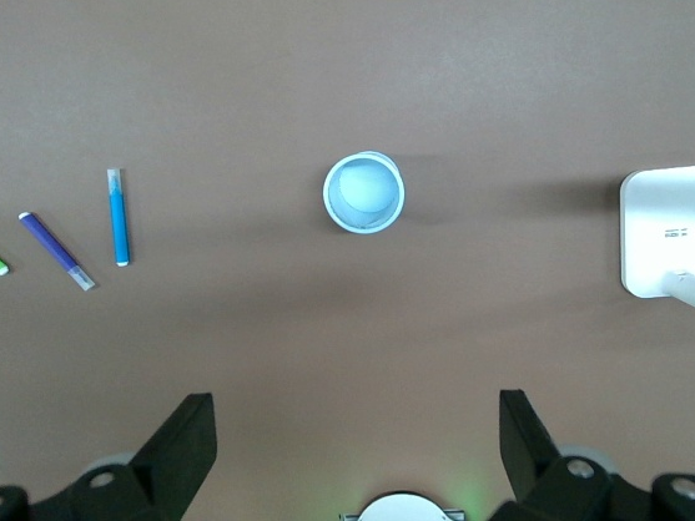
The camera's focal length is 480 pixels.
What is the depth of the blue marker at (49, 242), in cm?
63.0
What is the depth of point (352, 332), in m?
0.673
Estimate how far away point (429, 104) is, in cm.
61.1
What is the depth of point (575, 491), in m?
0.097
